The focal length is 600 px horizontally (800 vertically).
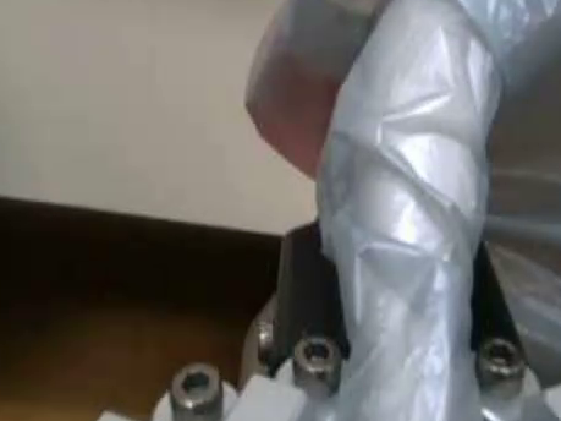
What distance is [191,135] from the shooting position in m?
0.311

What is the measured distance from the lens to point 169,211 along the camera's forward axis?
0.325 meters

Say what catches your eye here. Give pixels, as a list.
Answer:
- bag [405,261]

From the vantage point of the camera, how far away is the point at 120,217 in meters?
0.324

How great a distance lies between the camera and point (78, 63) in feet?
0.951

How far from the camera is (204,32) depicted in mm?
291

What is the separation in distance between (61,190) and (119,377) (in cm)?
28.6

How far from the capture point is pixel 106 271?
2.189 feet

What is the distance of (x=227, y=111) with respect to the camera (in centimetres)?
31.0

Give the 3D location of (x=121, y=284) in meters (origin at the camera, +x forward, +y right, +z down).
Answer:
(0.656, -0.169, 0.060)

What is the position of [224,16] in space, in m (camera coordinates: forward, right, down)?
(0.289, -0.026, -0.070)

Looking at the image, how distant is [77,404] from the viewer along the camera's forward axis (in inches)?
21.12
